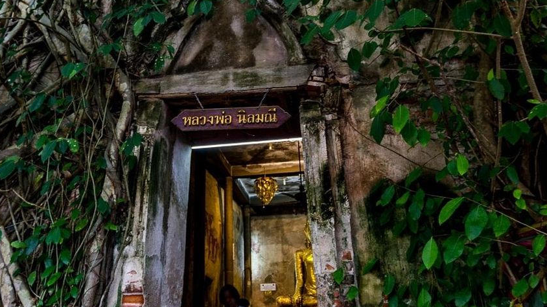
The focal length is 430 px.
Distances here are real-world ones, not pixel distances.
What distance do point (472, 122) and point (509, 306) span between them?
3.81 ft

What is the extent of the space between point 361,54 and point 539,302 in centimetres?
192

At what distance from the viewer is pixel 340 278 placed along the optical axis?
2.77 metres

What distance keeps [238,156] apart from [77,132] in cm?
361

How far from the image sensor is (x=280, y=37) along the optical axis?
354 centimetres

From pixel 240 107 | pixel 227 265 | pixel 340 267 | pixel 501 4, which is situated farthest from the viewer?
pixel 227 265

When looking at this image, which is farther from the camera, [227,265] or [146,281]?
[227,265]

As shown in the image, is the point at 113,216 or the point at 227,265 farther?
the point at 227,265

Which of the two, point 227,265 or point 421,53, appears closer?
point 421,53

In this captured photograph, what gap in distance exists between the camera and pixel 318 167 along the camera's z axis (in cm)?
311

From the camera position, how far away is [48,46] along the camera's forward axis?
3.56 meters

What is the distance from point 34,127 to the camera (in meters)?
3.28

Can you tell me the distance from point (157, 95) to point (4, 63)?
55.0 inches

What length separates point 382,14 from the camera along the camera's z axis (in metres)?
3.47

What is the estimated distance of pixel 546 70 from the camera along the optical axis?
7.85ft

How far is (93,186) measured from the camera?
9.75ft

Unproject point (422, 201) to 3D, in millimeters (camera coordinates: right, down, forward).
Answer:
(908, 291, 2734)

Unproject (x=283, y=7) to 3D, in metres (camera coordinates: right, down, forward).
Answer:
(0.08, -1.19, 3.52)

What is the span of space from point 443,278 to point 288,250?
6.92 metres

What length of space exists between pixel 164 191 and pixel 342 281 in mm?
1461

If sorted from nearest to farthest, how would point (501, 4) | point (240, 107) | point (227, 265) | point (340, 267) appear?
1. point (501, 4)
2. point (340, 267)
3. point (240, 107)
4. point (227, 265)

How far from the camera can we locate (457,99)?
8.93 feet

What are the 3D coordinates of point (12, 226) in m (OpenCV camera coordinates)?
(-1.91, 0.53, 3.06)
